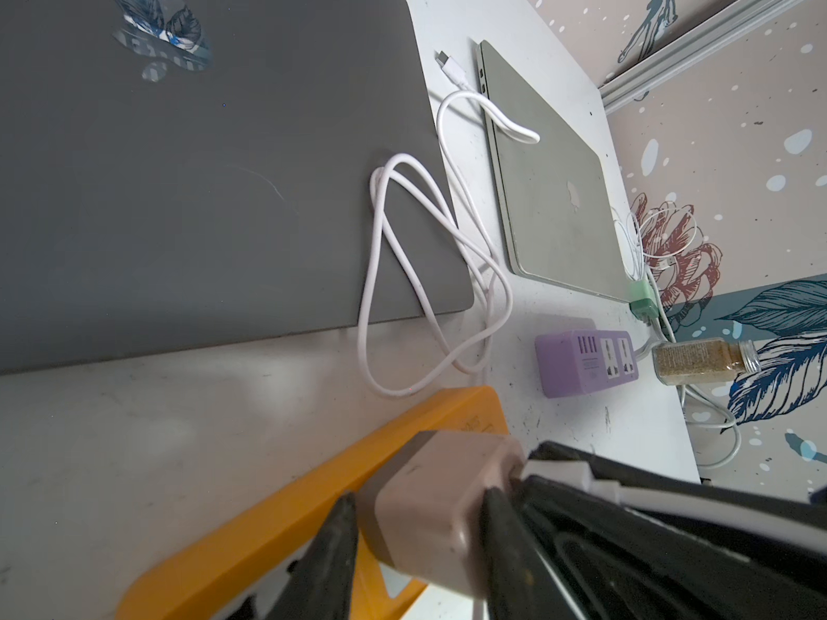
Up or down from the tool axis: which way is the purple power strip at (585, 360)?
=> down
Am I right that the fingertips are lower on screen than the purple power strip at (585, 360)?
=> yes
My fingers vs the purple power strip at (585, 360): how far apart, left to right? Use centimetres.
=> right 13.6cm
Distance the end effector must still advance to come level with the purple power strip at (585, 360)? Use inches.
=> 6.6in
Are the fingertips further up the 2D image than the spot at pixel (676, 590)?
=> yes
